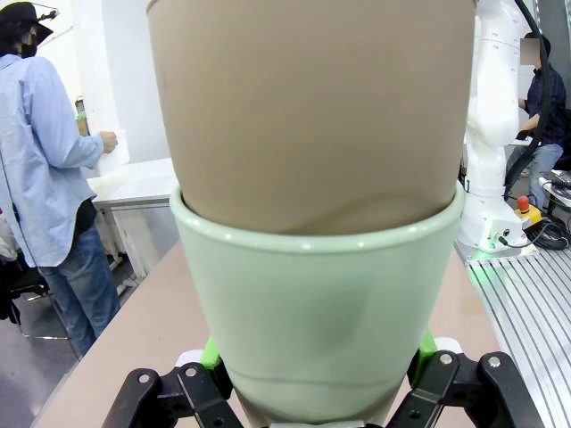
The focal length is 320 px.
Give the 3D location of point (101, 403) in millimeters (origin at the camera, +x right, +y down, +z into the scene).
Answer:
(-244, 243, 328)

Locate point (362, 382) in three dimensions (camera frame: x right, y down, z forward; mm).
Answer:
(22, 46, 82)

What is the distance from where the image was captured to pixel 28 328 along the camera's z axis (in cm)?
181.6

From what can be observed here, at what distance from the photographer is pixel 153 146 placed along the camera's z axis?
6.812ft

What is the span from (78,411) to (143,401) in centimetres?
38.7

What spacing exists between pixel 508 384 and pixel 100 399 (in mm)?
455

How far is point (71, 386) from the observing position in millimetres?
350

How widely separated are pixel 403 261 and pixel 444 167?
22 millimetres

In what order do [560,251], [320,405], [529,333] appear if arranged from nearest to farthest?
1. [320,405]
2. [529,333]
3. [560,251]

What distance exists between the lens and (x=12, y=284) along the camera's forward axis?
5.221 feet

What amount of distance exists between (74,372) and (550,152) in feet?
8.216

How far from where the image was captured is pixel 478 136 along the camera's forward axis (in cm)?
69.4

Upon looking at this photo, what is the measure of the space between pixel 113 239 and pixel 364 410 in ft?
9.728

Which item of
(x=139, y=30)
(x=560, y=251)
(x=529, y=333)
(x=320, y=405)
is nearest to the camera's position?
(x=320, y=405)

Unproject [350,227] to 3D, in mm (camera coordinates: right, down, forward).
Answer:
(12, 2, 61)

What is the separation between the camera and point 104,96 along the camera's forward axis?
1.631m

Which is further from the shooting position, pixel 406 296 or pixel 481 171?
pixel 481 171

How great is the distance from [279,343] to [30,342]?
2.594m

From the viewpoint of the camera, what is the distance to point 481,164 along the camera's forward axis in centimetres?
70.2

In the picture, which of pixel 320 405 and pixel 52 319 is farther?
pixel 52 319

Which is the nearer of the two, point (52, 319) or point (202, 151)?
point (202, 151)

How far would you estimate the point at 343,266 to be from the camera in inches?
2.36

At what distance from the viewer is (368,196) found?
0.192 ft
